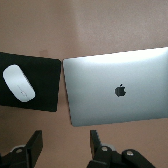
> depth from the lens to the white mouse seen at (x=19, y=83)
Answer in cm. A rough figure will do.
Somewhere near 36cm.
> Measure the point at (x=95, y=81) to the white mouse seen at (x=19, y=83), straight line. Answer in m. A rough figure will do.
Around 0.21m.
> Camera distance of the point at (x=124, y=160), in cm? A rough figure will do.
The depth is 10cm.
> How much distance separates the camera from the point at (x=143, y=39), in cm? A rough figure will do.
37cm.
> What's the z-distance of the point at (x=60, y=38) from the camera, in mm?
About 360mm.
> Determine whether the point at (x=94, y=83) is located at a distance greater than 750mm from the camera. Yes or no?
no
